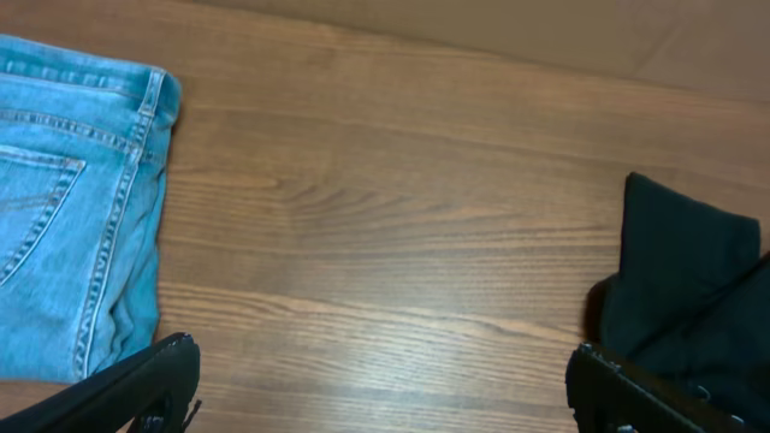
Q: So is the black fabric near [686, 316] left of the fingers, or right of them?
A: For the black fabric near [686, 316], it's right.
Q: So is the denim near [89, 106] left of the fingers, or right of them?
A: For the denim near [89, 106], it's left.
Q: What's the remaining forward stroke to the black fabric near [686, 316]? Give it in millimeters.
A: 248 mm or so.
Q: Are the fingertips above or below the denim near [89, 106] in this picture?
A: In the picture, the fingertips are below the denim near [89, 106].
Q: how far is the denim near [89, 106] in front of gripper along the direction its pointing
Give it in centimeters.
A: Approx. 28.9 cm.
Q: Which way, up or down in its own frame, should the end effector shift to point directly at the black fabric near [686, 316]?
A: Shift down.
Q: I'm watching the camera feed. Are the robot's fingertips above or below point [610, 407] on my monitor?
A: The robot's fingertips appear above point [610, 407] in the shot.
